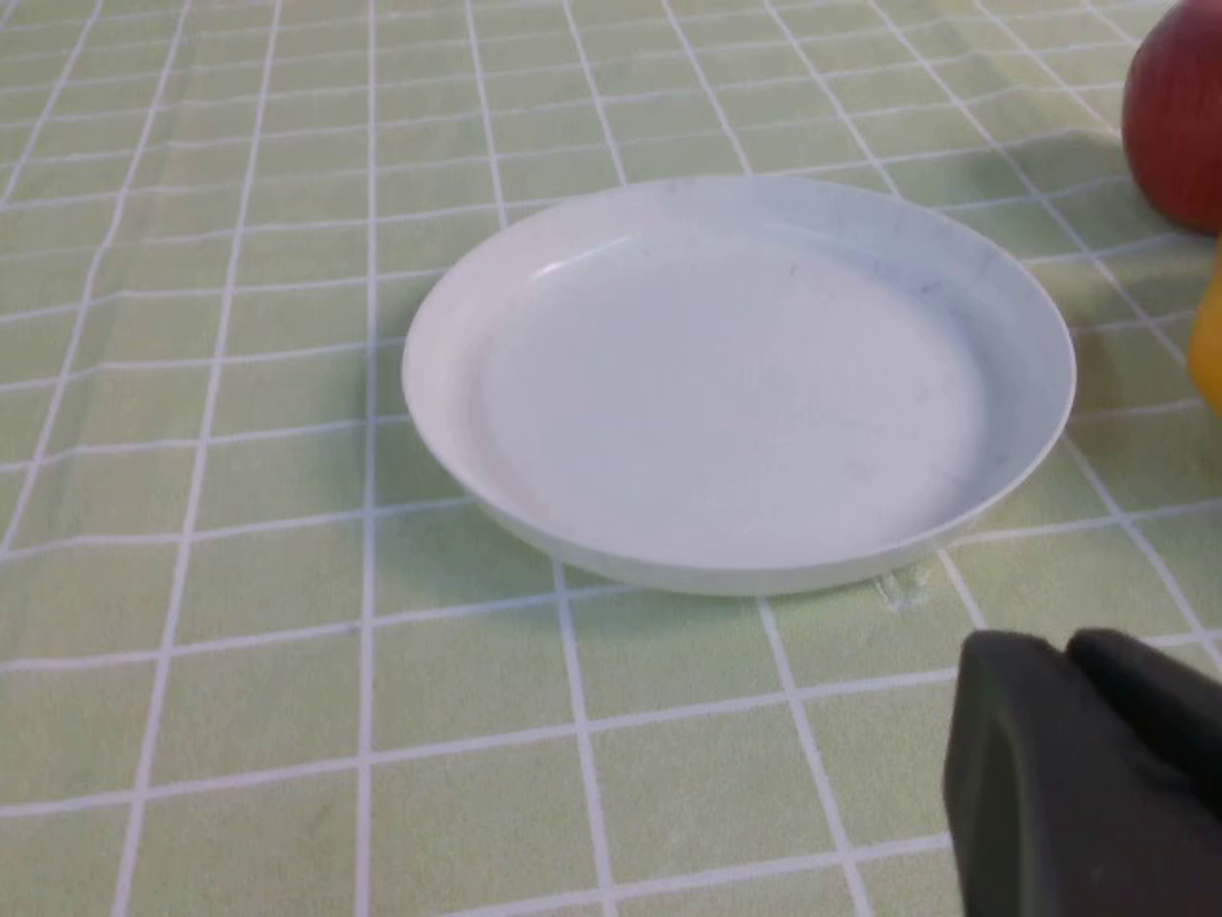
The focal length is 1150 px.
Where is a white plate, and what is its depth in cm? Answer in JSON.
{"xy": [736, 386], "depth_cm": 34.5}
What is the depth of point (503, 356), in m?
0.362
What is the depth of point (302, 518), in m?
0.316
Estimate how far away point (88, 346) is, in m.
0.382
